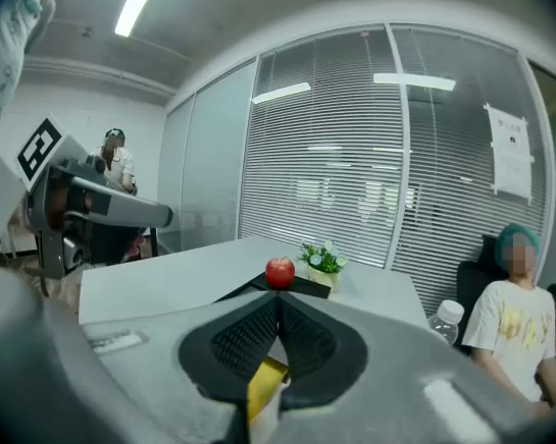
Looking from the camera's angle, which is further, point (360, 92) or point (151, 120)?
point (151, 120)

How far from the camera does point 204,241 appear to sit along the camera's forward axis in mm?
1637

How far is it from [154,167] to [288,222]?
9.449ft

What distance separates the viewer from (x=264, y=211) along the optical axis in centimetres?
115.0

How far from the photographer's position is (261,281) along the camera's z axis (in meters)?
0.419

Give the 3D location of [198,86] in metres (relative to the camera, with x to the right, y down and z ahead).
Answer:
(-1.097, -1.845, 1.529)

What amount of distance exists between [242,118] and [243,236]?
1.051 meters

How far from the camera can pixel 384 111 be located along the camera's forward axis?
0.640m

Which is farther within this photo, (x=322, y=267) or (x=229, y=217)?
(x=229, y=217)

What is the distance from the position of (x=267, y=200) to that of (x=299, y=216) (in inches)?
10.96

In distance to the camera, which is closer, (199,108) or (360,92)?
(360,92)

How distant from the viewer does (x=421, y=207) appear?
0.610m

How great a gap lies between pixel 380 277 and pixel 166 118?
372.3 centimetres

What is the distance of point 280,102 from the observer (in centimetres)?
98.3

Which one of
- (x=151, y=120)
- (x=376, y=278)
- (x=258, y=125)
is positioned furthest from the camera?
(x=151, y=120)

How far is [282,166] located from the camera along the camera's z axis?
1032 millimetres

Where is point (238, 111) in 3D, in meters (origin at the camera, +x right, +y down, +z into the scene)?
(-0.371, -1.019, 1.207)

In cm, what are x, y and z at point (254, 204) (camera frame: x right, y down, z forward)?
(-18.5, -14.0, 119.8)

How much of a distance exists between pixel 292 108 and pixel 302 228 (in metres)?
0.858

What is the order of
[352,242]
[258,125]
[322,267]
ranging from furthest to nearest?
[258,125]
[352,242]
[322,267]

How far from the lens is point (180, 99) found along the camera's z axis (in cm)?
187.5

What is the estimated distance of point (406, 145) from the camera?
0.594m

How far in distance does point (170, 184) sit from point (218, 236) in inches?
54.53
